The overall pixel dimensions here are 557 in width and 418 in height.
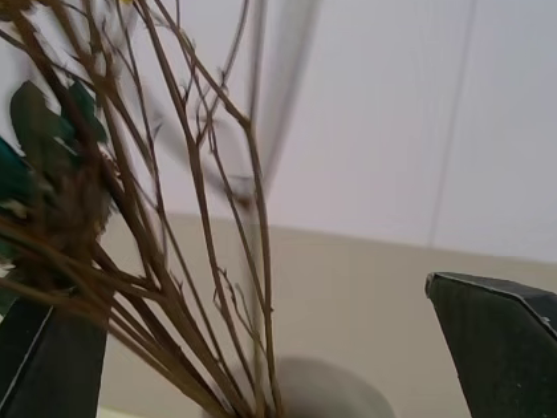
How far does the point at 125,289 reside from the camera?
97 mm

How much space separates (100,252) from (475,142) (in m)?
0.584

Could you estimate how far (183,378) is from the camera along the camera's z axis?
14.3cm

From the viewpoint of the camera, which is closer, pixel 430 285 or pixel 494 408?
pixel 494 408

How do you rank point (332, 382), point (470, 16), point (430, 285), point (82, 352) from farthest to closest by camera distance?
point (470, 16) → point (332, 382) → point (430, 285) → point (82, 352)

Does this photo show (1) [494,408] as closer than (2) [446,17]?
Yes

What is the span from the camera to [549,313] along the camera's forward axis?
0.247 feet

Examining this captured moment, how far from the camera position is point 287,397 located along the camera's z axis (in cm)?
16.0

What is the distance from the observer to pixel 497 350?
83mm

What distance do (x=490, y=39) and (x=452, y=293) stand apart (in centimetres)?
56.5

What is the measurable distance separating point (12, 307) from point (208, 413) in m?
0.087

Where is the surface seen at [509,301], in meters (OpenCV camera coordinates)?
(0.034, 0.014, 0.080)

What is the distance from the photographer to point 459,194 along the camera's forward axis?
0.637m

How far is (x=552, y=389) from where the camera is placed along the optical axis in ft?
0.234

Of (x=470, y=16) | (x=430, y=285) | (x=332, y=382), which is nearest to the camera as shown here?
(x=430, y=285)

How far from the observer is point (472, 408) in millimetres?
90

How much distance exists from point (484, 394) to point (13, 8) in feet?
0.316

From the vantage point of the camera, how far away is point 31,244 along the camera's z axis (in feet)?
0.273

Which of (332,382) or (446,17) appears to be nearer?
(332,382)

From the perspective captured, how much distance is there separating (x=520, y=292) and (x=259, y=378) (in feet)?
0.322

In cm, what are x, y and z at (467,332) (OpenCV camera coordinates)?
(3.3, 2.1, 9.3)

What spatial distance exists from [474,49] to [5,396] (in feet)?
2.041

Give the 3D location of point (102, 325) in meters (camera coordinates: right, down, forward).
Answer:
(-0.029, 0.019, 0.083)
